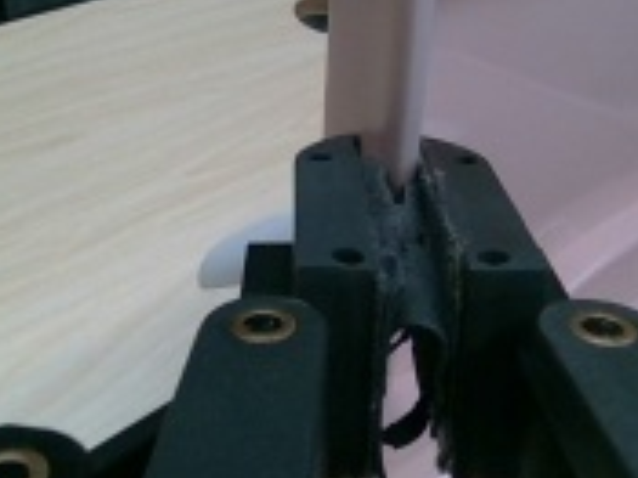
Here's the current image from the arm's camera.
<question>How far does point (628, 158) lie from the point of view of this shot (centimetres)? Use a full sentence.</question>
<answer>From the viewpoint of this photo, point (628, 158) is 19.8cm away.</answer>
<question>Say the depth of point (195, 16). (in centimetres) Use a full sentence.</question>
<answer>The depth of point (195, 16) is 51.6cm.</answer>
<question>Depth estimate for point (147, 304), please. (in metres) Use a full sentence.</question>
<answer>From the lens, point (147, 304) is about 0.362m away.</answer>
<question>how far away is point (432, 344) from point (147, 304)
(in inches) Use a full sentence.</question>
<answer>distance from point (147, 304) to point (432, 344) is roughly 11.6in</answer>
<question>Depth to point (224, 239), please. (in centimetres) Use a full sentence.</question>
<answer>From the lens, point (224, 239) is about 39.4cm away.</answer>
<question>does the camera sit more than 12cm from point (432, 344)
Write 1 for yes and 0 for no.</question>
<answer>0</answer>
